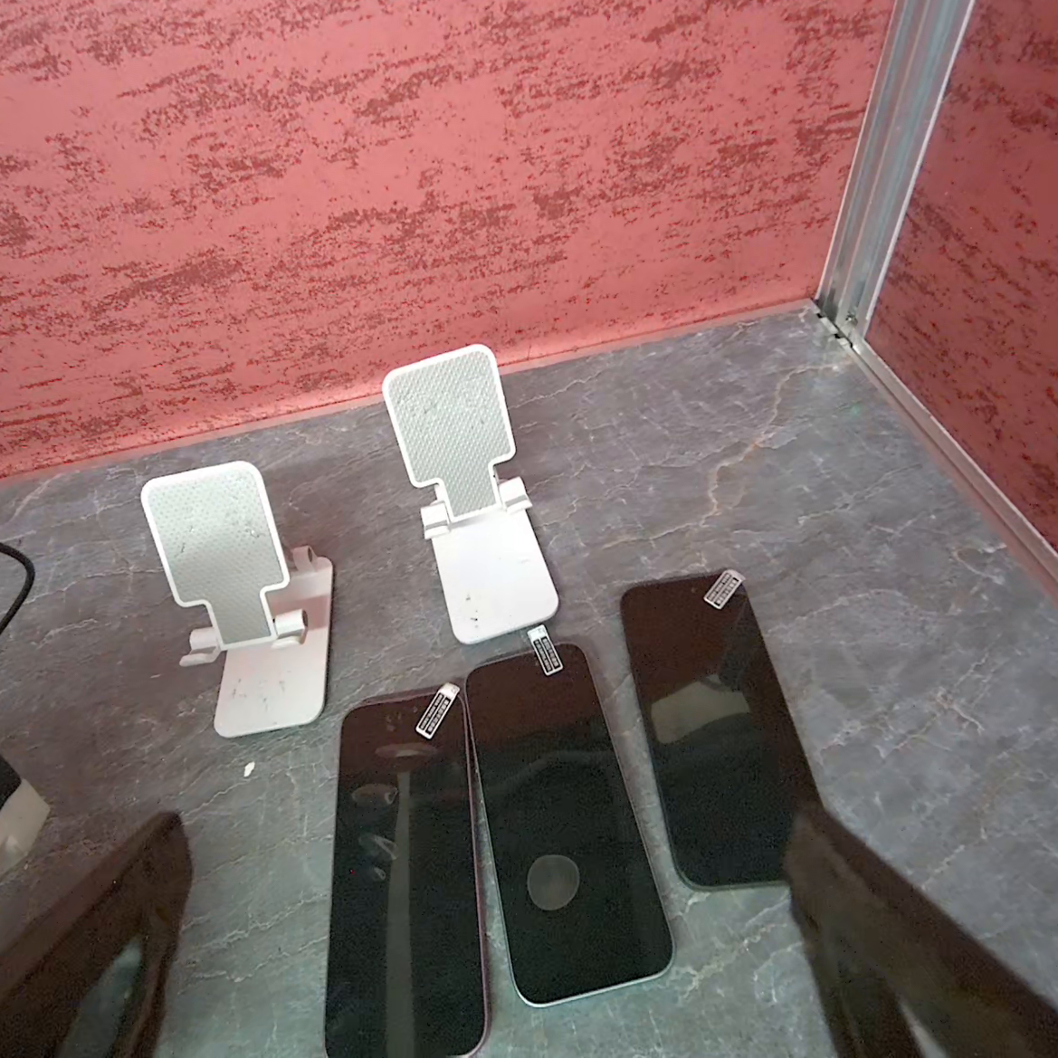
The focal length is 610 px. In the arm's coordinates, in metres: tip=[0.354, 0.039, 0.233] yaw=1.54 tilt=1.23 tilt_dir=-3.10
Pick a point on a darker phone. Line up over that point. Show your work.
Darker phone: at (407, 996)
Where the gripper would land: (585, 1025)
Offset right in the image ≈ -0.073 m
Offset up in the image ≈ 0.010 m
Image right, in the arm's axes = (cos(yaw), sin(yaw)) = (cos(1.54), sin(1.54)) = (0.031, 1.000)
Image up, in the arm's axes = (-sin(yaw), cos(yaw)) = (-1.000, 0.031)
Move = offset right · image right + offset up · image up = -0.073 · (0.031, 1.000) + 0.010 · (-1.000, 0.031) = (-0.012, -0.073) m
New position = tip + move = (0.354, 0.039) + (-0.012, -0.073) = (0.342, -0.034) m
Length of the move = √((-0.012)² + (-0.073)²) = 0.074 m
Lined up already (within 0.02 m)? 0.074 ≥ 0.02, so no
